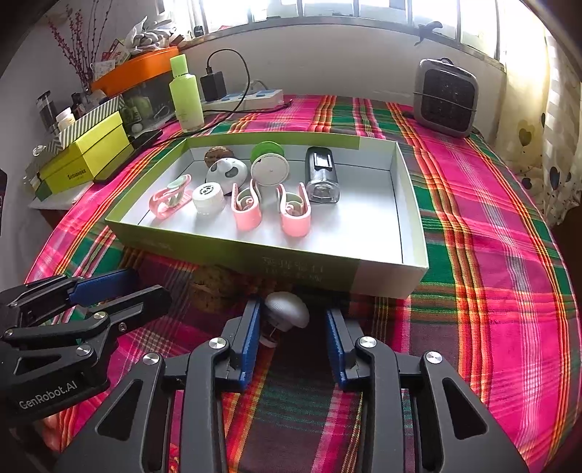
* **the black lighter located at (x=322, y=174) camera range:** 17.1 cm.
* **the shallow green box located at (x=320, y=271) camera distance:** 11.7 cm.
* **the surface at (x=418, y=233) observed depth:** 11.5 cm.
* **3D distance between the black lighter located at (x=322, y=174) and the shallow green box located at (x=320, y=271):** 8.9 cm.
* **straight-line distance the surface at (x=224, y=389) to the surface at (x=418, y=233):** 12.4 cm.
* **camera proximity the surface at (x=224, y=389) vs the surface at (x=234, y=296):** The surface at (x=224, y=389).
* **the surface at (x=393, y=332) ↔ the surface at (x=274, y=75) distance:** 63.3 cm.
